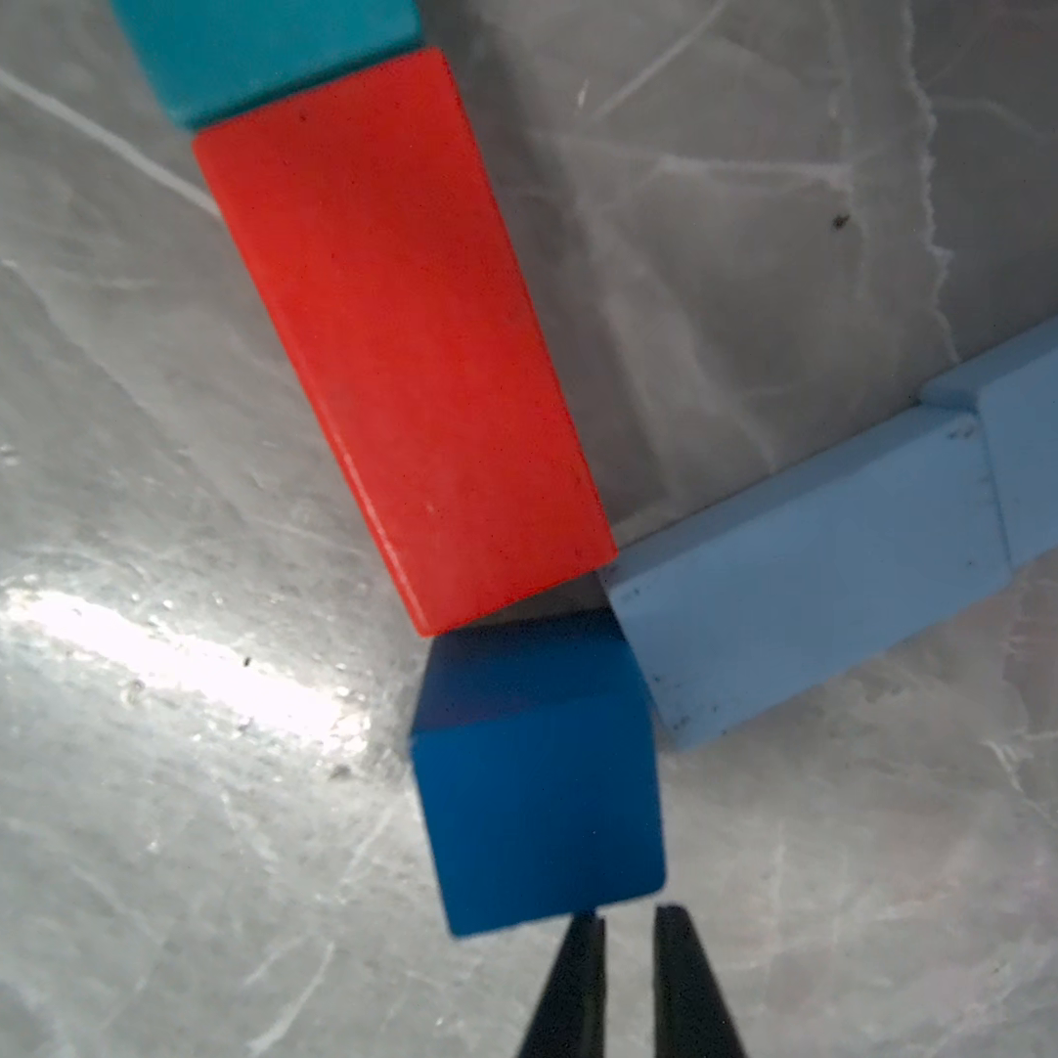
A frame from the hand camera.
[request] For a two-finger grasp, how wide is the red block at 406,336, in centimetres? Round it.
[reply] 3 centimetres
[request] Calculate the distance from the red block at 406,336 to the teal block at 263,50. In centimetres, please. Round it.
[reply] 3 centimetres
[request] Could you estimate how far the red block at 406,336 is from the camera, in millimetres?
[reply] 79 millimetres
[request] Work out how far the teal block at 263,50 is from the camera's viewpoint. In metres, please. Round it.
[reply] 0.07 metres
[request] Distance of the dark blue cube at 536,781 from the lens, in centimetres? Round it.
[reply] 8 centimetres
